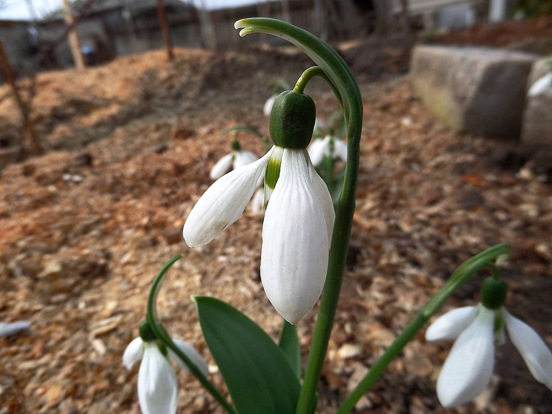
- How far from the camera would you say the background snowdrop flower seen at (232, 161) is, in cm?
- 20.4 cm.
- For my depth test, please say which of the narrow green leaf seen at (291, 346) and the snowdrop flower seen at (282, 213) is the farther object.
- The narrow green leaf.
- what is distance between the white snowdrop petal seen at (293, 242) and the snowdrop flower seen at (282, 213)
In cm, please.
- 0.5 cm.
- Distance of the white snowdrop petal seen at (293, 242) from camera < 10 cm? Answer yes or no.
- Yes.
